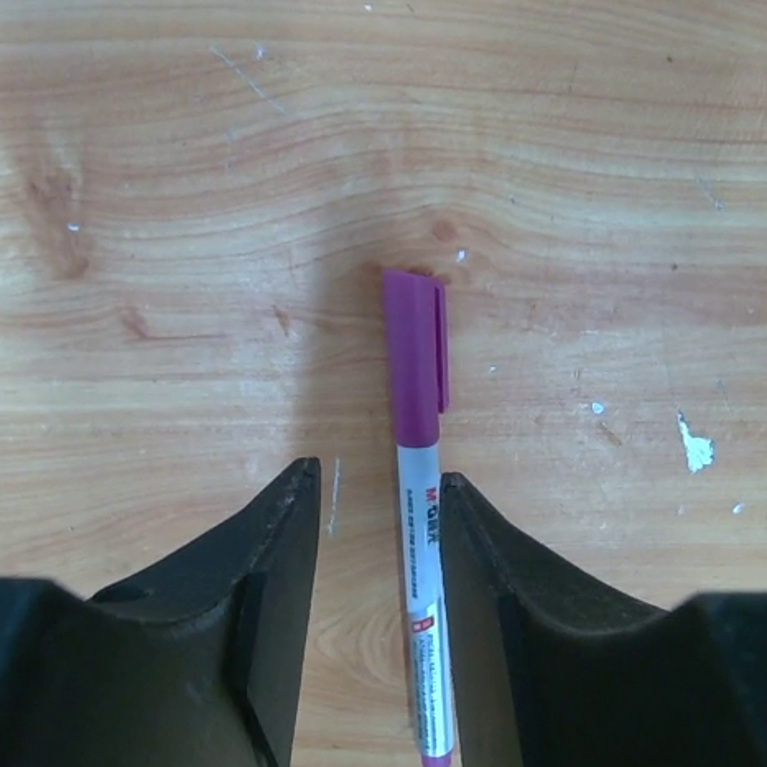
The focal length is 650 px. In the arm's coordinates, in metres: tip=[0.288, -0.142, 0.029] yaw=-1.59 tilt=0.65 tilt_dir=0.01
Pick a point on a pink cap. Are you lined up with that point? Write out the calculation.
Pink cap: pixel (415, 300)
Going straight down, the gripper lands at: (380, 457)
Gap right in the picture ≈ 0.007 m
Gap up in the picture ≈ 0.041 m
Picture right, in the arm's axes = (cos(yaw), sin(yaw)) = (cos(-1.59), sin(-1.59)) = (-0.019, -1.000)
Picture up, in the arm's axes = (-sin(yaw), cos(yaw)) = (1.000, -0.019)
Move = gap right × picture right + gap up × picture up = 0.007 × (-0.019, -1.000) + 0.041 × (1.000, -0.019) = (0.041, -0.008) m
New position = tip + move = (0.288, -0.142) + (0.041, -0.008) = (0.329, -0.150) m
Length of the move = √(0.041² + (-0.008)²) = 0.042 m
Lined up (within 0.02 m)? 0.042 ≥ 0.02, so no
